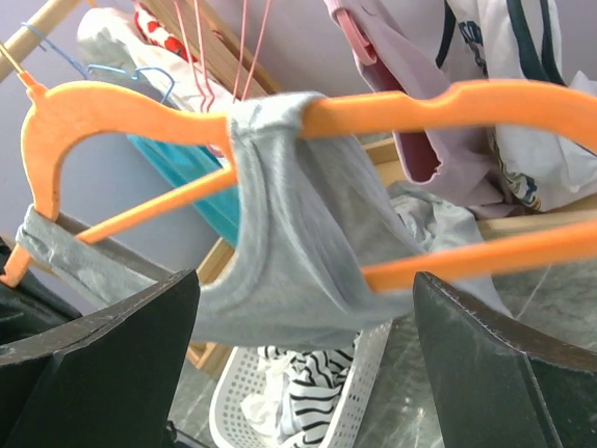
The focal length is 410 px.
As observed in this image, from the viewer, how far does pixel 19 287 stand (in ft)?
0.974

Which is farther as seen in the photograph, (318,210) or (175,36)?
(175,36)

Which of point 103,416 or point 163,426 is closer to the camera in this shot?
point 103,416

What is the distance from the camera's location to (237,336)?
0.775ft

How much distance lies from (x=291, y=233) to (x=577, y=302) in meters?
0.452

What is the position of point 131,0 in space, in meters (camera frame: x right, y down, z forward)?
(-0.269, -0.361, 0.673)

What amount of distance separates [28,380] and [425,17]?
2.468 feet

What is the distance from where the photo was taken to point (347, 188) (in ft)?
0.545

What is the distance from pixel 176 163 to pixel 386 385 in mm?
507

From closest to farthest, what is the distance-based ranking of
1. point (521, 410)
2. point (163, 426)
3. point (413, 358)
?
point (521, 410), point (163, 426), point (413, 358)

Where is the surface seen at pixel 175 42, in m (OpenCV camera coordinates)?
(-0.179, -0.265, 0.604)

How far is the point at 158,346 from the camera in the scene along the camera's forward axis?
0.379 ft

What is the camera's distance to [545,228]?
1.621 ft

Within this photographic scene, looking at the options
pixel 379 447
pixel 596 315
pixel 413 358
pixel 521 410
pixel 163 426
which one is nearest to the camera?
pixel 521 410

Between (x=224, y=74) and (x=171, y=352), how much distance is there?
0.553 m

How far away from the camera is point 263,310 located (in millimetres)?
205

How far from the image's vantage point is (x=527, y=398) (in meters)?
0.066

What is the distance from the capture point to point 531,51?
0.320 metres

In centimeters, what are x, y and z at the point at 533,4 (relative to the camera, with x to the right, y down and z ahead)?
(17.5, -16.4, 29.6)

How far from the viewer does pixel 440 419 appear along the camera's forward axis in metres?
0.115

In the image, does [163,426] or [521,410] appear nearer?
[521,410]

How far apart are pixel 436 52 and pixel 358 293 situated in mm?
661
